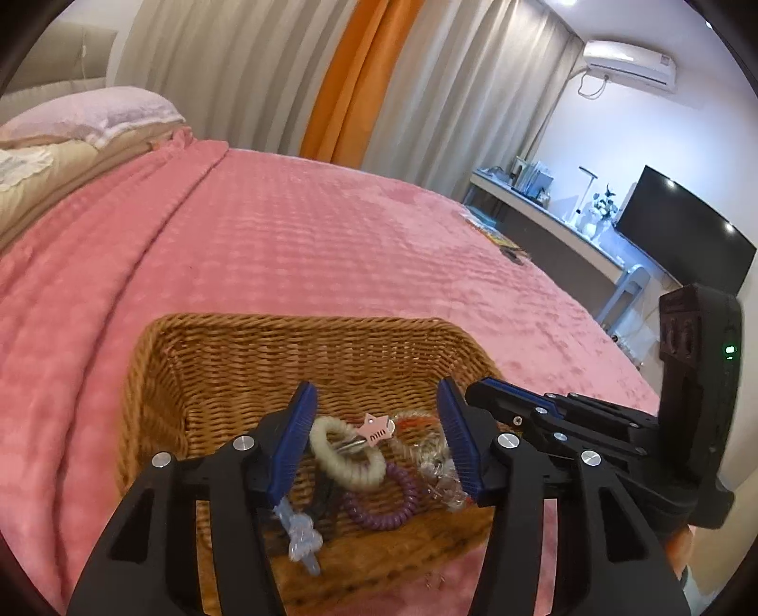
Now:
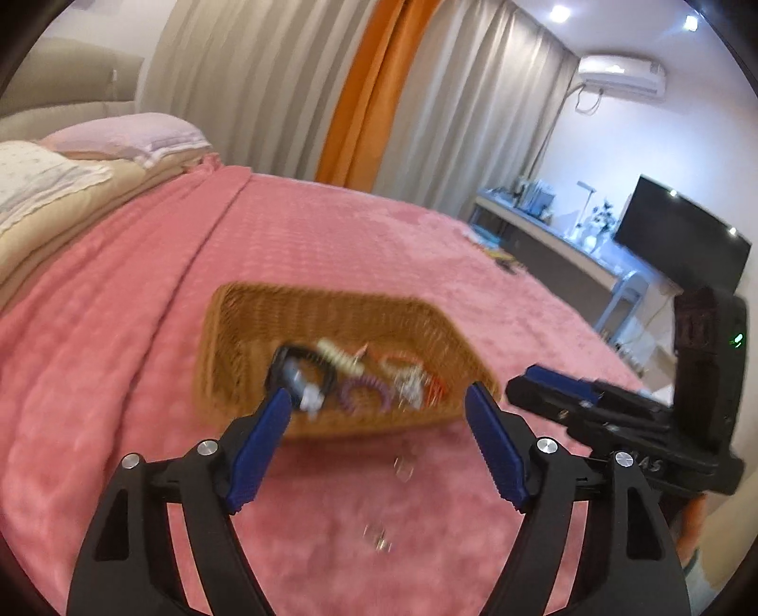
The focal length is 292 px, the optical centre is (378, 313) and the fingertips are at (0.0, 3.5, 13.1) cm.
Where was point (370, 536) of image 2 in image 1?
out of view
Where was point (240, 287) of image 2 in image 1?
[180, 324]
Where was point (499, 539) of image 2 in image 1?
out of view
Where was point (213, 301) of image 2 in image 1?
[139, 348]
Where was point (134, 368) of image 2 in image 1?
[56, 454]
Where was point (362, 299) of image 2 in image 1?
[366, 327]
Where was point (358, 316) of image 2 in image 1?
[360, 352]
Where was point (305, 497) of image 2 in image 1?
out of view
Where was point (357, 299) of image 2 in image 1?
[359, 328]
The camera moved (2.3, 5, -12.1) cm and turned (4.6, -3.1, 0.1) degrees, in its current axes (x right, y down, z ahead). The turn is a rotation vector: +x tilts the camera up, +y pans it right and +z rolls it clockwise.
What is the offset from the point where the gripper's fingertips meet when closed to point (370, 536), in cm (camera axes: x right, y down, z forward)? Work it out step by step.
In image 1: out of view, so can't triangulate
Depth by eye ≈ 17.6 cm
Right of the camera ≈ -0.7 cm
Down from the camera ≈ 17.1 cm
From the fingertips = (right, down, depth) − fingertips = (-0.7, 17.1, 17.6) − (0.0, 3.5, 13.1) = (-0.7, 13.6, 4.5) cm
Would the fingertips close on that exact spot? no
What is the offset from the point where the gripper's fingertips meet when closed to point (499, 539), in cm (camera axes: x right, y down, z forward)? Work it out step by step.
In image 1: out of view, so can't triangulate
Depth by eye ≈ 18.7 cm
Right of the camera ≈ 10.9 cm
Down from the camera ≈ 20.5 cm
From the fingertips = (right, down, depth) − fingertips = (10.9, 20.5, 18.7) − (0.0, 3.5, 13.1) = (10.9, 17.0, 5.6) cm
Would the fingertips close on that exact spot? no
